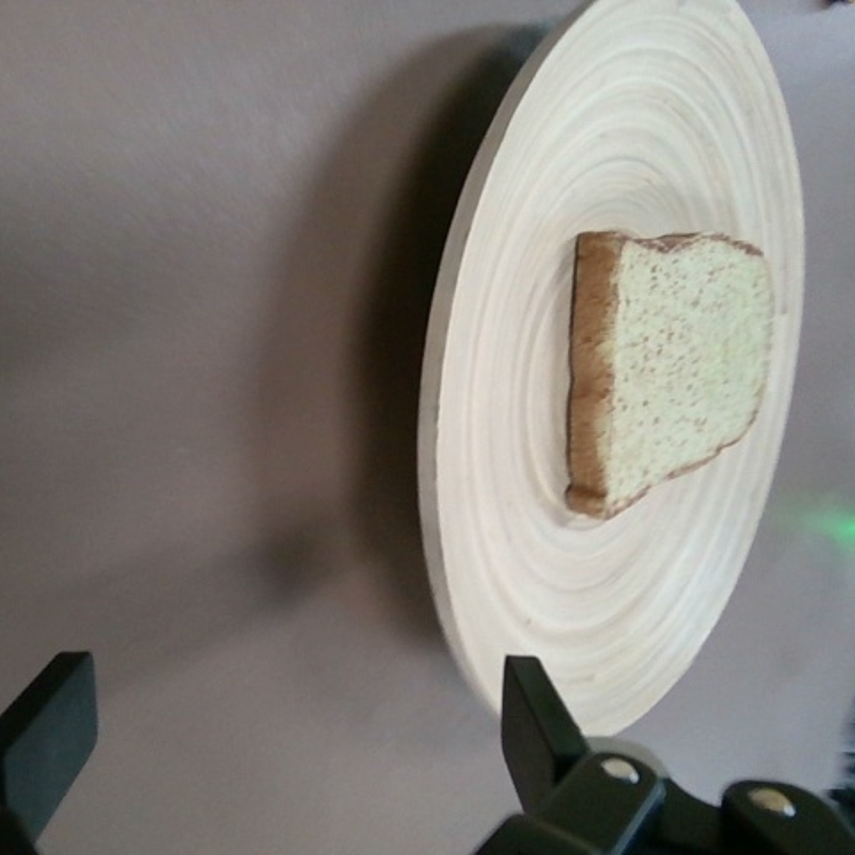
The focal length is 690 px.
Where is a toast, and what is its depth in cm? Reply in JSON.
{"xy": [672, 369], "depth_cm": 29.6}
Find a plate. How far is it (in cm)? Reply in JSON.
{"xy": [531, 572], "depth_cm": 27.4}
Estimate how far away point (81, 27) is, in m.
0.15
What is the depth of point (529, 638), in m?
0.27
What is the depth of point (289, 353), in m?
0.20
